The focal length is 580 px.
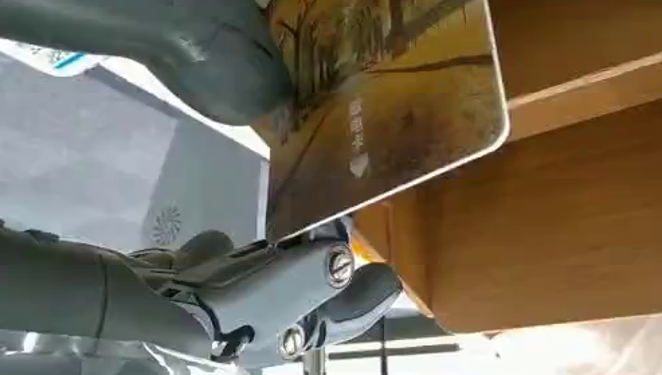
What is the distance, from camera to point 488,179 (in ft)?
0.701

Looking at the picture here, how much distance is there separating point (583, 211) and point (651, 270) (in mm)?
25

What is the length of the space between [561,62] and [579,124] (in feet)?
0.262

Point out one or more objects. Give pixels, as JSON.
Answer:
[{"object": "card", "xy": [386, 55]}]

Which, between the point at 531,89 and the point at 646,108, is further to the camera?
the point at 646,108

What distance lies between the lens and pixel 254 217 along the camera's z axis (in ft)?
4.720

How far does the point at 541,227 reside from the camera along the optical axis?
0.648ft

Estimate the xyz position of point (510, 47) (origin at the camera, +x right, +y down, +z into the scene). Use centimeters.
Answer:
(4.2, -3.3, 13.8)

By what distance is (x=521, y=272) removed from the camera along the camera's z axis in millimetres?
196

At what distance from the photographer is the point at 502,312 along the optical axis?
0.195 m

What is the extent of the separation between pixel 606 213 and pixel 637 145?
2.3cm

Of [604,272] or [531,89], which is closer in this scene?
[531,89]

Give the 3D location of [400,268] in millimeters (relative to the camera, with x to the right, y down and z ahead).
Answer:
(23, 27, 200)

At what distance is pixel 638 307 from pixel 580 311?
1.5cm

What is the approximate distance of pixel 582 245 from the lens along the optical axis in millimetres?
189

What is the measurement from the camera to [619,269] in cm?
18.1

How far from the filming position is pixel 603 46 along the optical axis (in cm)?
12.4
